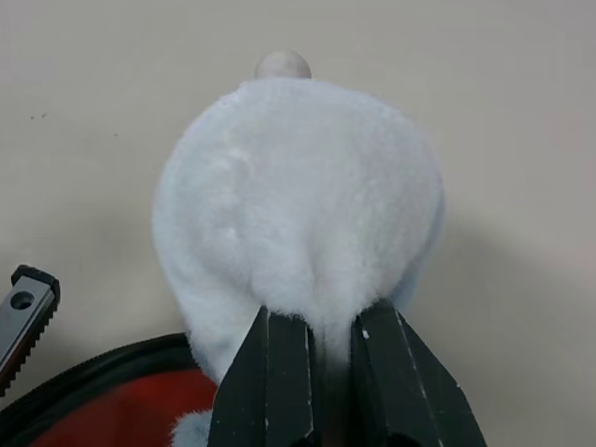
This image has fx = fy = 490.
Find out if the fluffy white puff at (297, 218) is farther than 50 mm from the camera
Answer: yes
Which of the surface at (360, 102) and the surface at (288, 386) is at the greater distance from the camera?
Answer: the surface at (360, 102)
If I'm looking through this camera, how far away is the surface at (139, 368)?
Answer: 156 mm
